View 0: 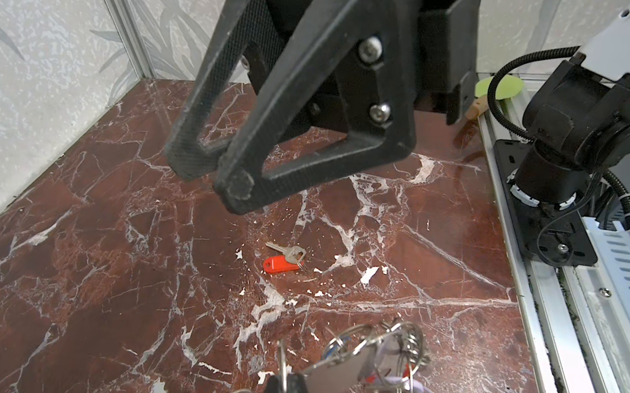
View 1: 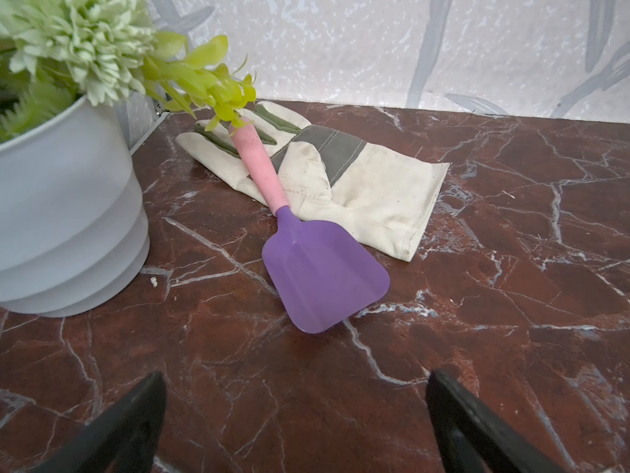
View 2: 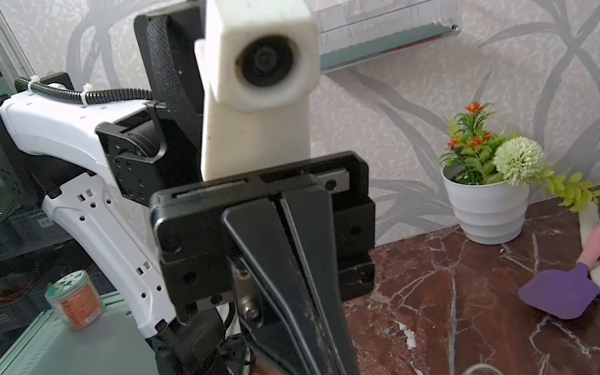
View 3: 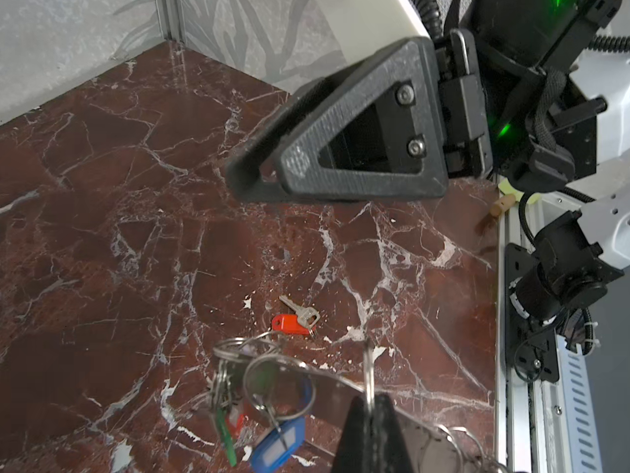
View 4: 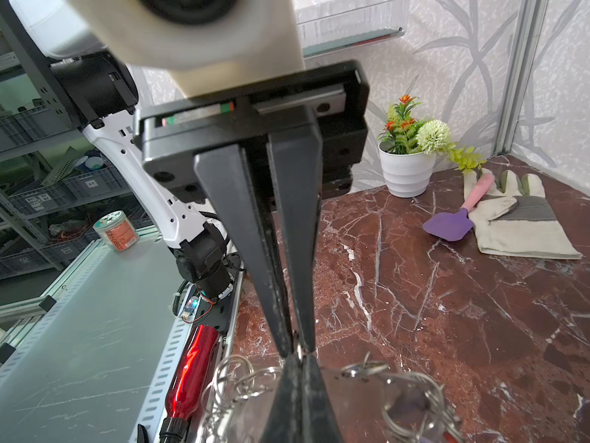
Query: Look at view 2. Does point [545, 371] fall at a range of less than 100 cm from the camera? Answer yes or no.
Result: yes
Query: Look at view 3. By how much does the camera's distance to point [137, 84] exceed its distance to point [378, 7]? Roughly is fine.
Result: The gap is 45 cm.
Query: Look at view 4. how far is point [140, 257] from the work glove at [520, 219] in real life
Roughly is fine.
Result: Roughly 89 cm.
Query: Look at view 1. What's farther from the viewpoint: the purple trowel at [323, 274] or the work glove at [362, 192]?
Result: The work glove is the more distant one.
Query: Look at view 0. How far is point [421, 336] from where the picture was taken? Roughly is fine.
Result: The depth is 30 cm.
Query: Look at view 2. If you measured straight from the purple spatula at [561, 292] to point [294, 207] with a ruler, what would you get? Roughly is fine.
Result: approx 49 cm
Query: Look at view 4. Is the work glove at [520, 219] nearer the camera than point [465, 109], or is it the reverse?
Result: The work glove at [520, 219] is nearer the lens.
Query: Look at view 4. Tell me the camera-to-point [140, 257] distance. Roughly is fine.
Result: Around 70 cm.
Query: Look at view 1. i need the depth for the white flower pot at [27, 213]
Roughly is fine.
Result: It's roughly 11 cm from the lens.
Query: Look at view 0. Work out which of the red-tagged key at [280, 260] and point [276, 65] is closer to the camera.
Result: The closer one is point [276, 65].
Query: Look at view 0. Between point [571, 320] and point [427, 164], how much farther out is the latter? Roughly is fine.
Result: 15 cm farther.
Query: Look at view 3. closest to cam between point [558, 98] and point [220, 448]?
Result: Point [558, 98] is closer.
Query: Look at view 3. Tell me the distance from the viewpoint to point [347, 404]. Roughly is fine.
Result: Depth: 15 cm.
